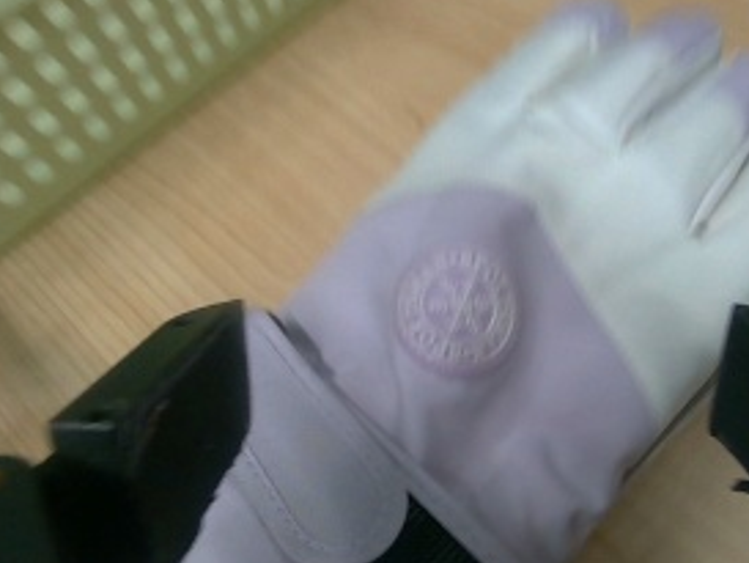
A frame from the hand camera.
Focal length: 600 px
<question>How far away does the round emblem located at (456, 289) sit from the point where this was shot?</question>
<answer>The round emblem located at (456, 289) lies at roughly 133 mm from the camera.</answer>
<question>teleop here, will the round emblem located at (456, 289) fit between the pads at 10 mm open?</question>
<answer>Nope.</answer>
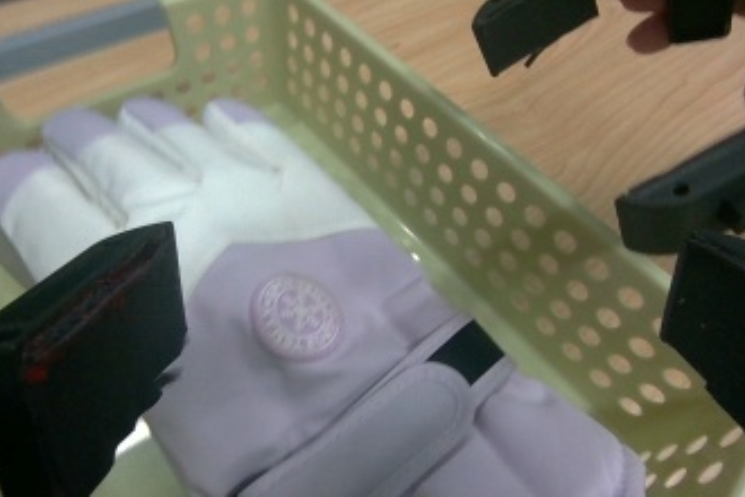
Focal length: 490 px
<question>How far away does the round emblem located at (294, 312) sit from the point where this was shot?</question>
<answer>The round emblem located at (294, 312) lies at roughly 152 mm from the camera.</answer>
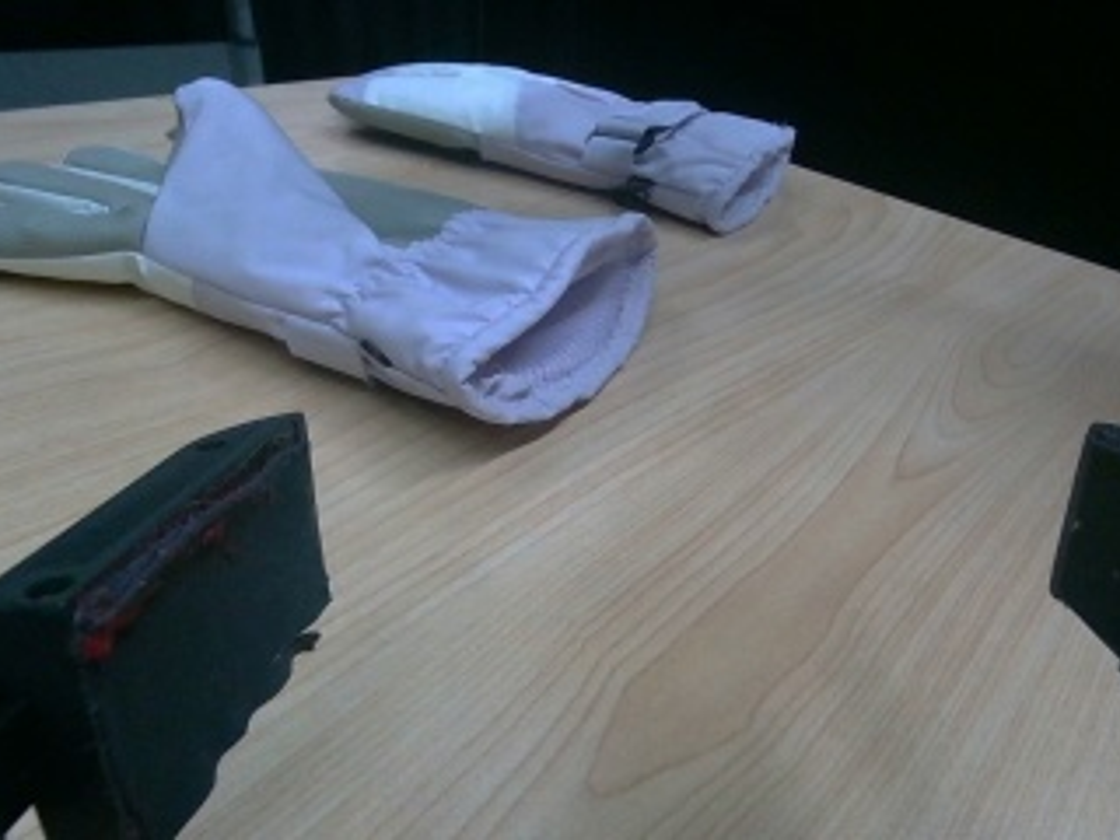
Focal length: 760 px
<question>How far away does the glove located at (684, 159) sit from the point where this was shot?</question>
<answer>The glove located at (684, 159) lies at roughly 349 mm from the camera.</answer>
